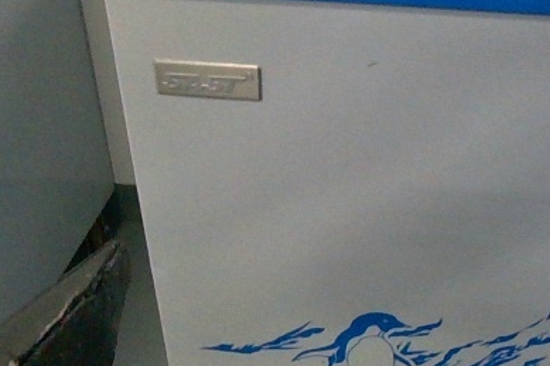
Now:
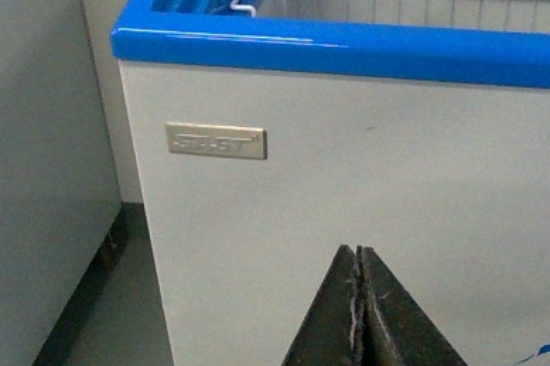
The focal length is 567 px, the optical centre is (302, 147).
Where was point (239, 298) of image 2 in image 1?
[232, 258]
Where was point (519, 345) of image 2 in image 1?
[528, 308]
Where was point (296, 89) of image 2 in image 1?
[294, 20]
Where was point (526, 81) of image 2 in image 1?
[542, 7]
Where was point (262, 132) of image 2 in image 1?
[256, 69]
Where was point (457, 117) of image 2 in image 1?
[467, 51]
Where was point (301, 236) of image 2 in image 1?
[298, 187]
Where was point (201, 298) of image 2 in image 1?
[192, 258]
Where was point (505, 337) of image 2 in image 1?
[513, 298]
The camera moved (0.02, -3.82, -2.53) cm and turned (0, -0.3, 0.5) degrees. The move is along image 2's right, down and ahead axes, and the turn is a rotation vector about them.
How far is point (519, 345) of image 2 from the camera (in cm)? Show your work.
In image 1: (528, 308)
Lens distortion: small
With the camera's turn undone = (528, 308) rotated by (0, 0.3, -0.5) degrees = (533, 306)
Disparity in y = 306 - 345 = -39 px
Pixels from centre = 306 - 147 = 159 px
Depth = (focal length × move down - pixels from centre × move ahead) / disparity = (567 × (-3.82) - 159 × (-2.53)) / (-39) = (-2165.94 - (-402.27)) / (-39) = -1763.67 / (-39) = 45.2 cm
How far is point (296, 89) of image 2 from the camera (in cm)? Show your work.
In image 1: (294, 20)
Lens distortion: small
With the camera's turn undone = (294, 20) rotated by (0, 0.3, -0.5) degrees = (296, 20)
Disparity in y = 20 - 89 = -69 px
Pixels from centre = 20 - 147 = -127 px
Depth = (focal length × move down - pixels from centre × move ahead) / disparity = (567 × (-3.82) - (-127) × (-2.53)) / (-69) = (-2165.94 - 321.31) / (-69) = -2487.25 / (-69) = 36.0 cm
